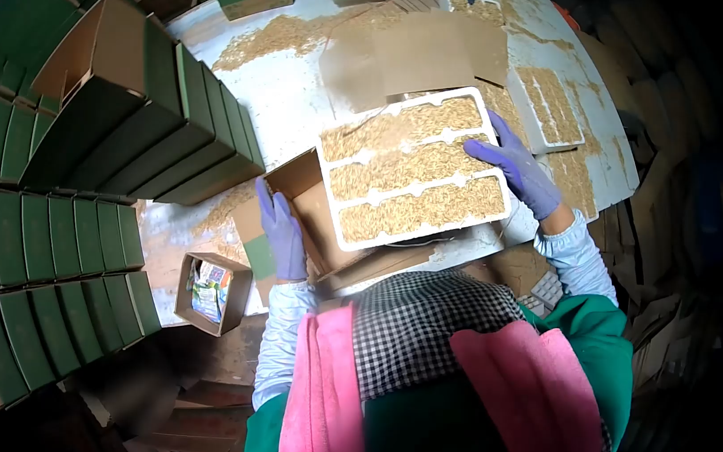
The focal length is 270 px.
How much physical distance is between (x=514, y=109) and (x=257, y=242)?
775 mm

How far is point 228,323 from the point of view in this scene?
0.557m

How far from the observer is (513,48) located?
73.8cm

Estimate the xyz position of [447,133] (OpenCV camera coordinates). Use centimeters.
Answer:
(11.3, -12.1, 33.0)

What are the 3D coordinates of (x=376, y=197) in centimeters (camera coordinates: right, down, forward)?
(2.0, -3.8, 36.2)

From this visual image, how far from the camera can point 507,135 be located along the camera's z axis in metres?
0.321

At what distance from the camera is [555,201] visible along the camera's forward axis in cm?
28.8

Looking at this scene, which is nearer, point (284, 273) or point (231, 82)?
point (284, 273)

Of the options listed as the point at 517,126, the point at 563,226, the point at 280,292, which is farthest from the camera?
the point at 517,126

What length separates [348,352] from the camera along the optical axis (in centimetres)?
27.0

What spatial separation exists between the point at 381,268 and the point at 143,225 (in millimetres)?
752

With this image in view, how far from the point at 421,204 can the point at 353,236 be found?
10.2cm

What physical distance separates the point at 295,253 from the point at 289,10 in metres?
0.892

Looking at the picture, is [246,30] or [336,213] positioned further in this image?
[246,30]

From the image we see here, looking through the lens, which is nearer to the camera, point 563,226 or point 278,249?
point 563,226

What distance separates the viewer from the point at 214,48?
2.321 ft

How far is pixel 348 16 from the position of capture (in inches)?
27.91

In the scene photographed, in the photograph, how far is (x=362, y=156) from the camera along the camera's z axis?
0.362 meters

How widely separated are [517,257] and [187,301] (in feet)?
5.547

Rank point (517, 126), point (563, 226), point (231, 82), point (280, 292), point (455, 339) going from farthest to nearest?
1. point (231, 82)
2. point (517, 126)
3. point (280, 292)
4. point (563, 226)
5. point (455, 339)

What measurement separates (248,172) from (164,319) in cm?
54.2

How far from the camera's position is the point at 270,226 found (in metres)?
0.406

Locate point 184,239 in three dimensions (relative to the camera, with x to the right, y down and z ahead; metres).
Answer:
(-0.506, 0.039, 0.662)
